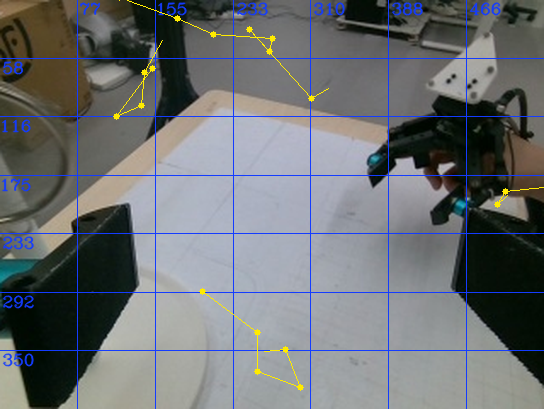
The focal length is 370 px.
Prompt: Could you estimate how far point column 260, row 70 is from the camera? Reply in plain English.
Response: It's about 2.57 m away.

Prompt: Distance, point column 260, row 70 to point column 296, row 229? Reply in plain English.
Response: Straight line: 2.31 m.

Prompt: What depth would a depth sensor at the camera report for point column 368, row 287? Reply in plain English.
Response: Somewhere near 0.41 m.

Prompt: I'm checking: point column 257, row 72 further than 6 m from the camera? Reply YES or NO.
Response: NO

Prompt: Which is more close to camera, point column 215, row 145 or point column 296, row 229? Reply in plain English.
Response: Point column 296, row 229, it seems.

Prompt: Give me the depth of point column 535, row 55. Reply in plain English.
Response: 3.13 m or so.

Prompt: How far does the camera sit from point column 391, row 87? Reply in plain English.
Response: Maybe 2.44 m.

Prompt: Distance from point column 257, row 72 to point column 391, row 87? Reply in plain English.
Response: Approximately 0.90 m.

